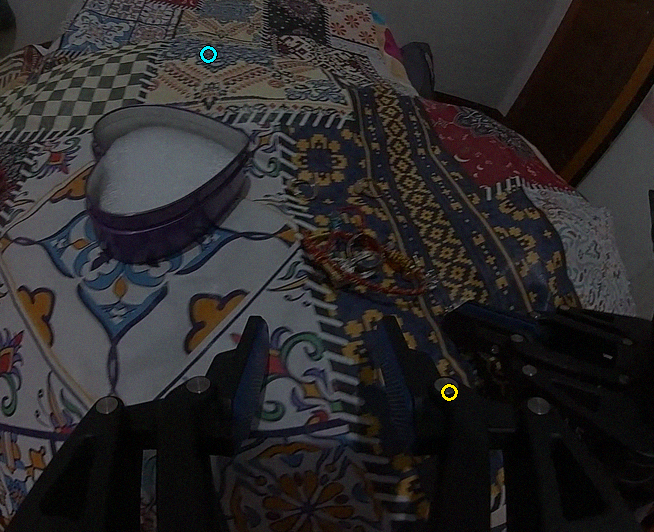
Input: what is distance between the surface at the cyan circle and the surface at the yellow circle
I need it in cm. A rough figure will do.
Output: Roughly 30 centimetres
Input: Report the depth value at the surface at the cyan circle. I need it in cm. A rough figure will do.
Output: Roughly 22 centimetres
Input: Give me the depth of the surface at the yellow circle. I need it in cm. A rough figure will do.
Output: Roughly 7 centimetres
